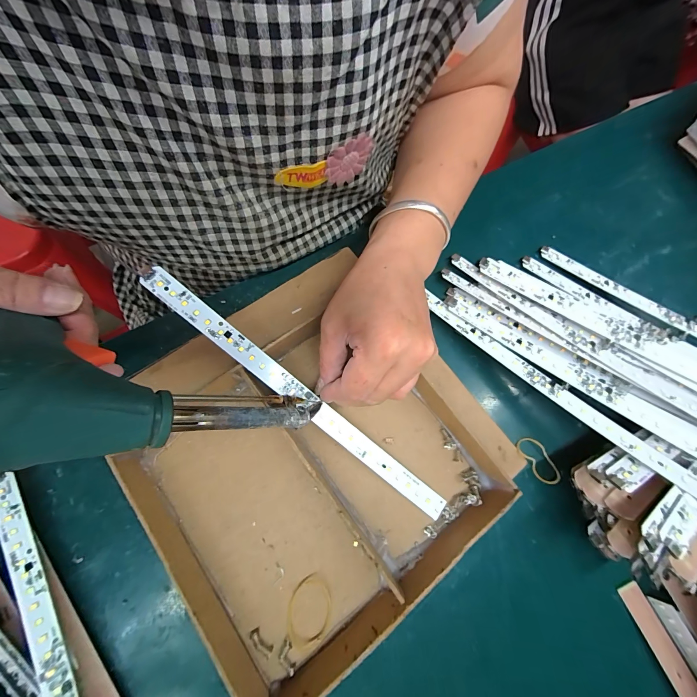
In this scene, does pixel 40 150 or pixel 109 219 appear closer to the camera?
pixel 40 150

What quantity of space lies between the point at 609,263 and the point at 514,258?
10.5 centimetres

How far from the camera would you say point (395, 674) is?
8.18 inches

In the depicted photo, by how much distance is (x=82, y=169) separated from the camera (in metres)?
0.163

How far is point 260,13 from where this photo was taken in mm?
128

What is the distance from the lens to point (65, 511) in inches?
8.63

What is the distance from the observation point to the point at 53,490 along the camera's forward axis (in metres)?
0.222

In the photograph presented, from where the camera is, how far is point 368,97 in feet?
0.573

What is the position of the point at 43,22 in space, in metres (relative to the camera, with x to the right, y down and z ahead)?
(-0.124, -0.133, 0.120)

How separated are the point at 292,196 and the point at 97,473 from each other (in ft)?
0.853

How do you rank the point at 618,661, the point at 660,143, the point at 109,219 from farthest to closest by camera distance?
1. the point at 660,143
2. the point at 618,661
3. the point at 109,219

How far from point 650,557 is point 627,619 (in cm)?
9.1

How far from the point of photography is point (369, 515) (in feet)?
0.765

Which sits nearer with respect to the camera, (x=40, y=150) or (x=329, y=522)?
(x=40, y=150)

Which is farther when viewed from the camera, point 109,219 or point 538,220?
point 538,220

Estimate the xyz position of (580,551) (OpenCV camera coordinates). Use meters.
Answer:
(0.187, 0.164, 0.238)

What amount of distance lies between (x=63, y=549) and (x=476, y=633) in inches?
12.02

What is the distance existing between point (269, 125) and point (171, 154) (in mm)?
57

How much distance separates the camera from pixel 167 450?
9.19 inches

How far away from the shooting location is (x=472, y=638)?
218 millimetres

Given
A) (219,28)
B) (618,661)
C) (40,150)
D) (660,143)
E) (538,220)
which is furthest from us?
(660,143)

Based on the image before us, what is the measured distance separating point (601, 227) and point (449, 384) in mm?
258

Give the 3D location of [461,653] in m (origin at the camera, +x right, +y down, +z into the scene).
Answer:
(0.082, 0.222, 0.215)
